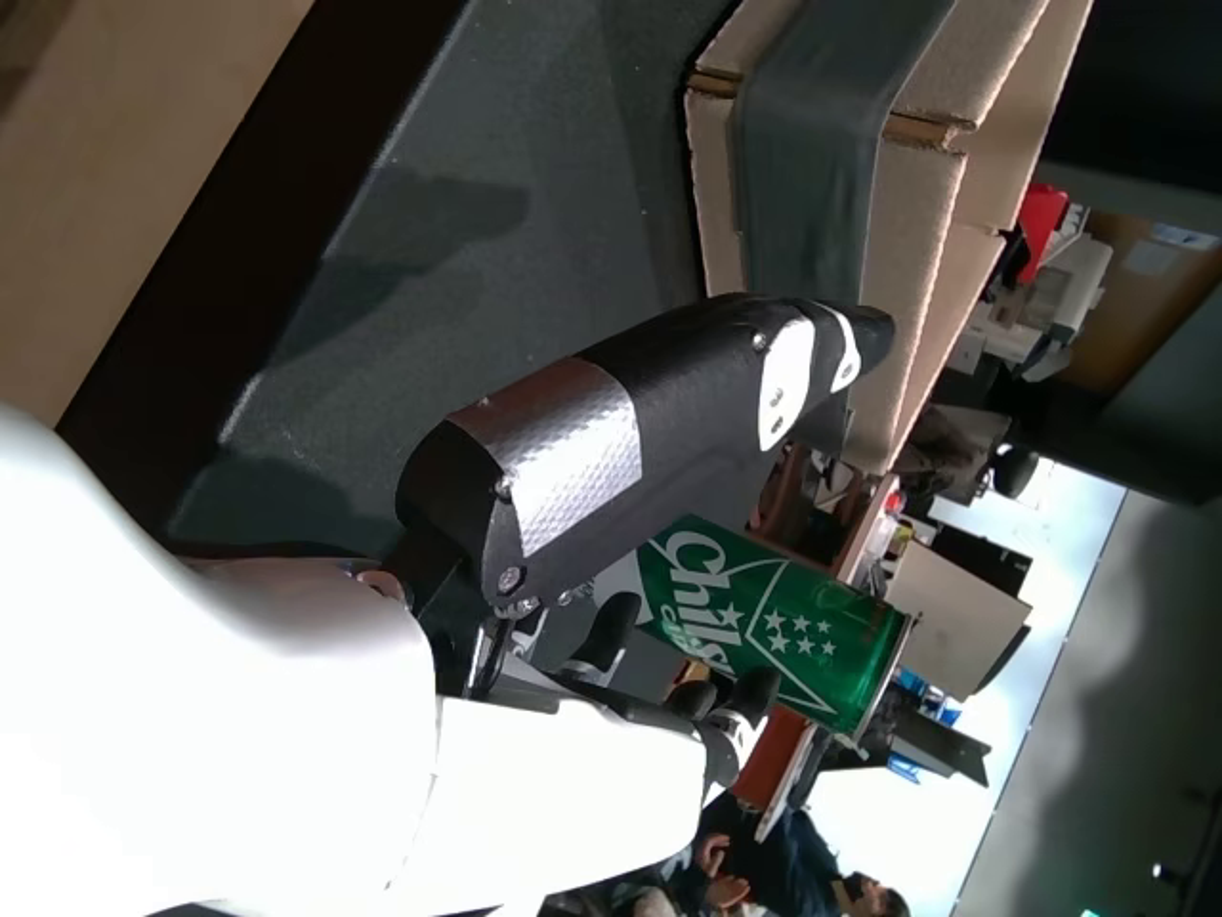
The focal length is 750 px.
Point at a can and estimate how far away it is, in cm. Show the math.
Location: (764, 623)
Endpoints: (733, 674), (789, 561)
Span in the image = √((789 - 733)² + (674 - 561)²) = 126 px
True span ≈ 4.7 cm
Distance = focal length · true span / span in the image = 750 · 4.7 / 126 = 28.0 cm
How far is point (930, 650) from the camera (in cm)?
203.7
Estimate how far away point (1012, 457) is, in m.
3.393
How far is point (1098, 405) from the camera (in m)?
4.881
